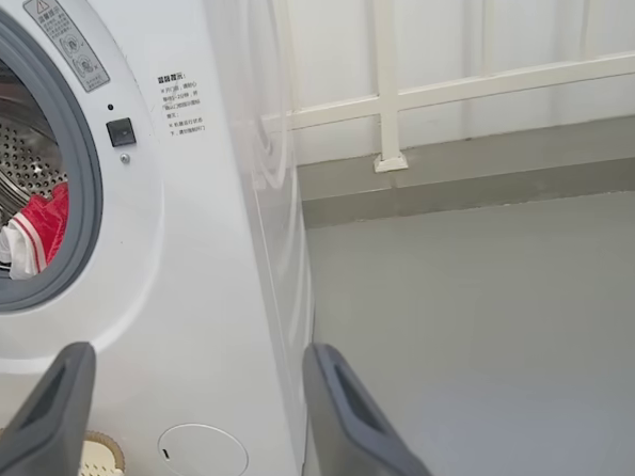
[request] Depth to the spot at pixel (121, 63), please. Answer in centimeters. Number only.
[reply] 37.8
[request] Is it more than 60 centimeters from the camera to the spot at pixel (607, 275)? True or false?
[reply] true
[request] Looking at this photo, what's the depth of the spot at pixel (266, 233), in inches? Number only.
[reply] 19.0
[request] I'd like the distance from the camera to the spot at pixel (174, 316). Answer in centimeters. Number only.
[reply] 46.5
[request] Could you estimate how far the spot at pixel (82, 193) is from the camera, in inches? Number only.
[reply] 16.9
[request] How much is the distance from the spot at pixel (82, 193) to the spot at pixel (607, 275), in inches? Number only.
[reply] 32.0
